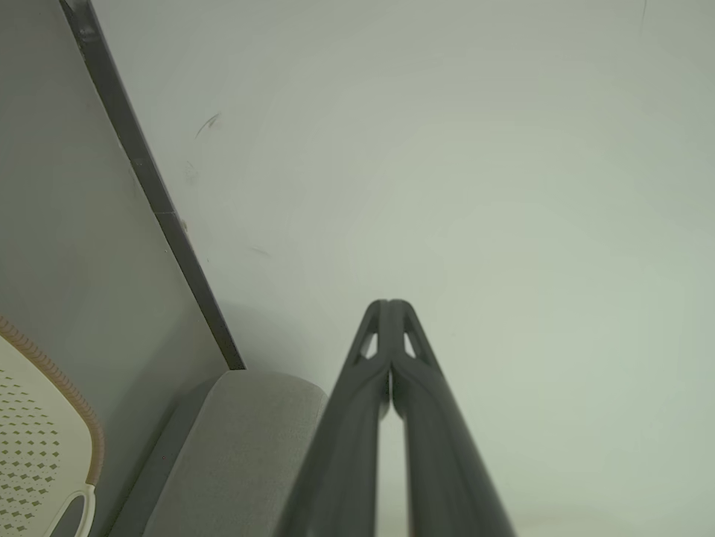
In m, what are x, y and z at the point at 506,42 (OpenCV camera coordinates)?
(0.153, -0.232, 0.360)

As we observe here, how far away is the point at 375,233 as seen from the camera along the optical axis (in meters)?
0.50

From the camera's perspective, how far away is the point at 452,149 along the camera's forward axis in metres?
0.42

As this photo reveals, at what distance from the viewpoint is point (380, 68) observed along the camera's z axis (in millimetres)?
397

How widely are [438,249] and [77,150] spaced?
1.509 feet

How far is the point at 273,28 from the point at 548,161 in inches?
13.25

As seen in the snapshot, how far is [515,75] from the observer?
1.195 ft

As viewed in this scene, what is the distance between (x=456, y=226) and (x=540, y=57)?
20.3 cm

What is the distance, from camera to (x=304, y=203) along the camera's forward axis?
1.648ft

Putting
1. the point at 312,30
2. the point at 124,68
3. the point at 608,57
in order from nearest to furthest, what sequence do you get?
the point at 608,57, the point at 312,30, the point at 124,68

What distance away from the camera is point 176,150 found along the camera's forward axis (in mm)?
504

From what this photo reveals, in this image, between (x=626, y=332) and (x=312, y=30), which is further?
(x=626, y=332)

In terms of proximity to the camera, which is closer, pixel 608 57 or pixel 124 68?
pixel 608 57

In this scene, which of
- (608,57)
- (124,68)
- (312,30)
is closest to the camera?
(608,57)

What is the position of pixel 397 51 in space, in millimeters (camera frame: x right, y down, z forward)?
(43, -230, 387)

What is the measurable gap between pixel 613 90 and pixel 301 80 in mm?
339

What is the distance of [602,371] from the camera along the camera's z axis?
1.780 ft

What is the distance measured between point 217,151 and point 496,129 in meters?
0.35

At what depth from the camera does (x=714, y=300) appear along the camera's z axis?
44.2 cm

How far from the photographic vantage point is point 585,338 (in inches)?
20.28

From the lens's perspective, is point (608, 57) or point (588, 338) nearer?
point (608, 57)

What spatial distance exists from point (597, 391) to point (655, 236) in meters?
0.30

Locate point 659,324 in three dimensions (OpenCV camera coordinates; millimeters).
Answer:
(446, 81, 478)
